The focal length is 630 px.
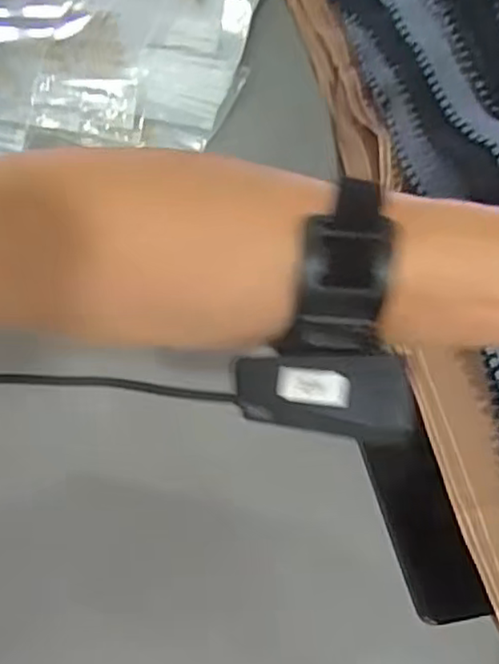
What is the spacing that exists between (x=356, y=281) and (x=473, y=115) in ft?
1.032

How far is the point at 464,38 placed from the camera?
1.760 feet

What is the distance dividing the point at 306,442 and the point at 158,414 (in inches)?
3.85

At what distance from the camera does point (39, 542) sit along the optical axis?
41.2cm

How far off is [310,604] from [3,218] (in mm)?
310

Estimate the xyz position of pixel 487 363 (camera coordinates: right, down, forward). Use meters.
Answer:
(0.157, 0.027, 0.458)

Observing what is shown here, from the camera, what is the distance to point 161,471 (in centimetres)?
42.1

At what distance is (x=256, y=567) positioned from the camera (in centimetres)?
41.7

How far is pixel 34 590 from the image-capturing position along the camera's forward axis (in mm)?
405

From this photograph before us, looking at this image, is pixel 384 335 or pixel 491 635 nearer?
pixel 384 335

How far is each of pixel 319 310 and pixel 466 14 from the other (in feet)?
1.256

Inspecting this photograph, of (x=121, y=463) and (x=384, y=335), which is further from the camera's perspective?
(x=121, y=463)

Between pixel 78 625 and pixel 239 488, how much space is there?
0.146m

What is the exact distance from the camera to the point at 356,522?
16.18 inches

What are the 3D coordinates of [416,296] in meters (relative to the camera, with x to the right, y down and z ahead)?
(0.062, -0.011, 0.258)

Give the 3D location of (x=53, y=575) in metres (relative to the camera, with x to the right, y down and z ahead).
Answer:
(-0.138, 0.173, 0.410)

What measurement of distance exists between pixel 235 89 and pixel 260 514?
392 millimetres

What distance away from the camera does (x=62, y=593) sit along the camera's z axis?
408 millimetres

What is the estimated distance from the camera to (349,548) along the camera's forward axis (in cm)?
41.1

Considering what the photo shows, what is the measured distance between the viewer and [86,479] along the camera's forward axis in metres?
0.419
